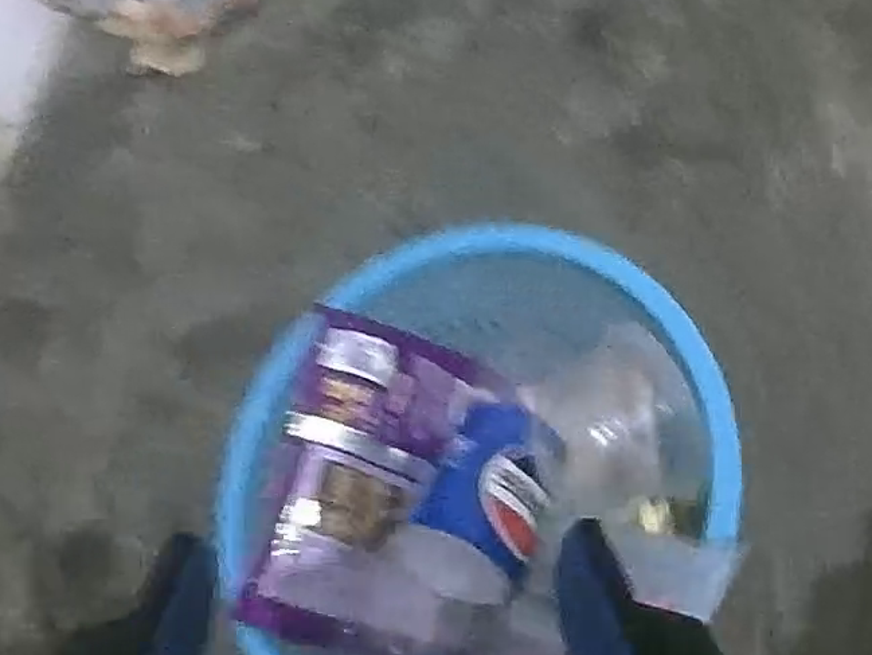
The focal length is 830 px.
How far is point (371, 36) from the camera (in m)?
0.834
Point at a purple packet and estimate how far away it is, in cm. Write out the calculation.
Location: (383, 396)
Edge pixels: (342, 649), (426, 340)
Span in the image = √((426 - 342)² + (649 - 340)²) = 320 px
Actual span ≈ 15.7 cm
Distance = focal length × actual span / span in the image = 830 × 15.7 / 320 = 40.7 cm
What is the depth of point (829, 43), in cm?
55.6
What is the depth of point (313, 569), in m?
0.365
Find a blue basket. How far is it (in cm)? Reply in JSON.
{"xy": [524, 299], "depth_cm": 41.4}
